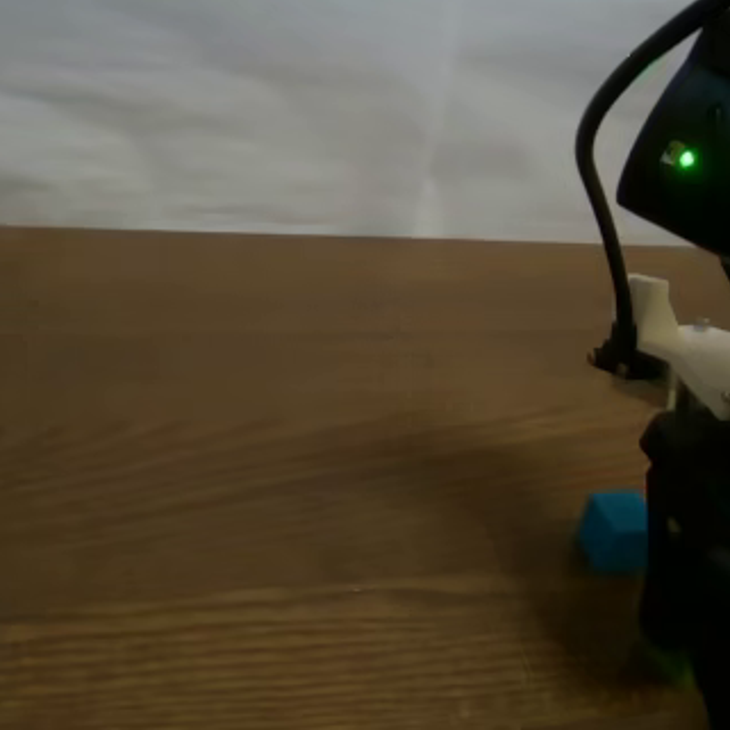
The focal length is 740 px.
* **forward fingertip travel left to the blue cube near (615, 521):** 20 cm
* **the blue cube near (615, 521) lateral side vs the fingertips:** right
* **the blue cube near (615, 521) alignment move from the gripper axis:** 12 cm right; 16 cm down
